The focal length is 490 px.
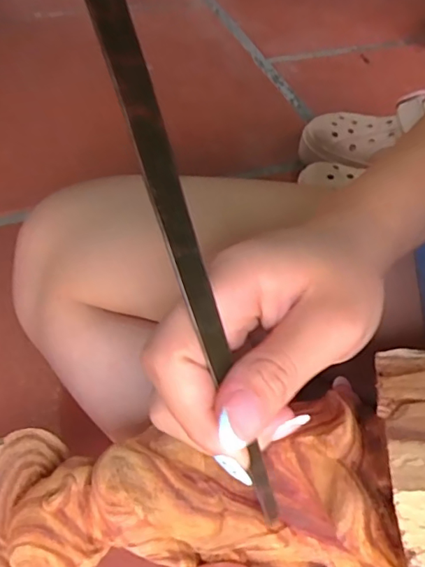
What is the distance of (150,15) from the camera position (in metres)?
0.849

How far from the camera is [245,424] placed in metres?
0.148

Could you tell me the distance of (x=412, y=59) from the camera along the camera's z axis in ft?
2.507

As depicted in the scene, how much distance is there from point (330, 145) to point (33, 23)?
61.3 cm

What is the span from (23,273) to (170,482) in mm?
176

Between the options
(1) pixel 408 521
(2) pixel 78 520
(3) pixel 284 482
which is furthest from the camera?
(2) pixel 78 520

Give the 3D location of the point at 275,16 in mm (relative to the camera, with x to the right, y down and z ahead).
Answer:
(116, -492, 872)

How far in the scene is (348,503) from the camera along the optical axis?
6.18 inches

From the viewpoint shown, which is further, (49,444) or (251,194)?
(251,194)

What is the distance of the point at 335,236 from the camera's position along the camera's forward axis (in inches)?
7.71

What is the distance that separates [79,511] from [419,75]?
2.499ft

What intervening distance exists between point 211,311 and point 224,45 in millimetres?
777

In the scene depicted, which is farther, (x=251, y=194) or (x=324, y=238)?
(x=251, y=194)

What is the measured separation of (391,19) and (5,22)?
71.1 cm

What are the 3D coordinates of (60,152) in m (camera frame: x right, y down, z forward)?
(-0.192, -0.166, 0.613)

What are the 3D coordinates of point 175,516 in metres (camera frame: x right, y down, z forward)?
(-0.013, 0.086, 0.185)

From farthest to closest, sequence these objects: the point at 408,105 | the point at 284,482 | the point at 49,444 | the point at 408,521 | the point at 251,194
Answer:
the point at 408,105 > the point at 251,194 > the point at 49,444 > the point at 284,482 > the point at 408,521

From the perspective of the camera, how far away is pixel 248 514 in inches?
6.98

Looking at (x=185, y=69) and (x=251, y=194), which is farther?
(x=185, y=69)

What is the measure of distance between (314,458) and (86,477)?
11.0 centimetres

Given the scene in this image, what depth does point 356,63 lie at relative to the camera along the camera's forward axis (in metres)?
0.754

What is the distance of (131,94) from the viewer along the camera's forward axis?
0.143 meters

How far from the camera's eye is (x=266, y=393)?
0.511 feet
